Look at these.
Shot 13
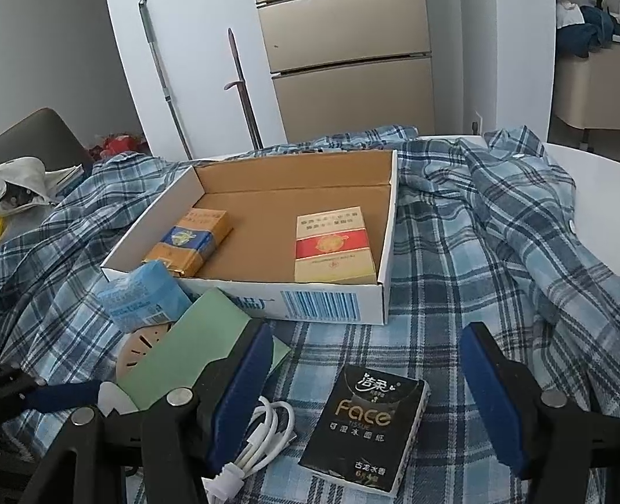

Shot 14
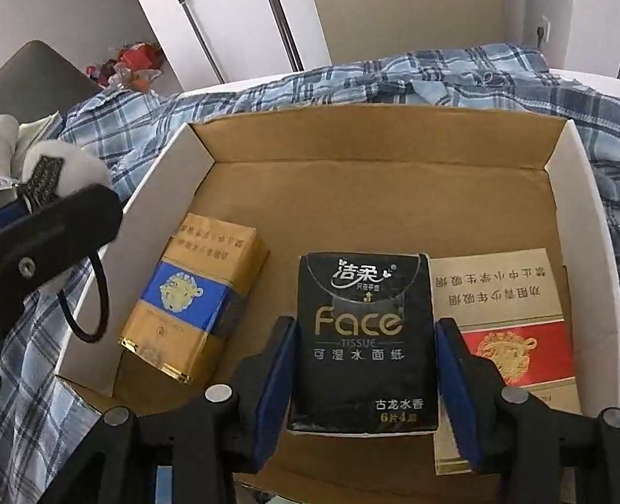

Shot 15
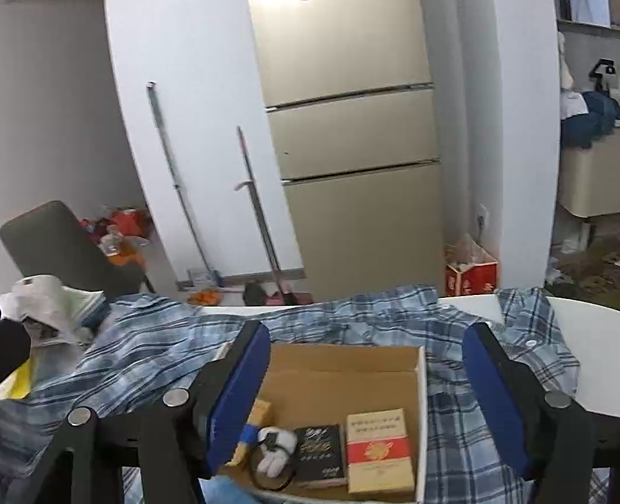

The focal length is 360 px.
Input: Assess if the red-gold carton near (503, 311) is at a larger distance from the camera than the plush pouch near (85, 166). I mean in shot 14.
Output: Yes.
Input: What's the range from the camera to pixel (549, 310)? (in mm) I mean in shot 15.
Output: 381mm.
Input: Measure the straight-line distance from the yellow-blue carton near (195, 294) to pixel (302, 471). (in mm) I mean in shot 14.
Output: 97mm.
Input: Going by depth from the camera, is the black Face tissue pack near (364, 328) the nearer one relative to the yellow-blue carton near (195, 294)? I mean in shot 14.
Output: Yes.
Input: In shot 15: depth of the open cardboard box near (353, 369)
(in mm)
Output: 399mm.
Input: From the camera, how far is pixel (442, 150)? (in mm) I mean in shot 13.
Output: 342mm.
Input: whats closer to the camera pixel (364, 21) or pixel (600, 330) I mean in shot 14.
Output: Pixel (600, 330).
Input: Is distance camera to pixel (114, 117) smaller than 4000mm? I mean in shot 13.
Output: Yes.
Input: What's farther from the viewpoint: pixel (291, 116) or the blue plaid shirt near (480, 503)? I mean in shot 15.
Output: Pixel (291, 116).
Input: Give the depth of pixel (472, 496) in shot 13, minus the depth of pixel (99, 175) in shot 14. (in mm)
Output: 36mm.
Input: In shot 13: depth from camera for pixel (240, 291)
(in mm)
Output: 235mm.
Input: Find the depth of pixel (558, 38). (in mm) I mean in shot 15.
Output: 836mm.
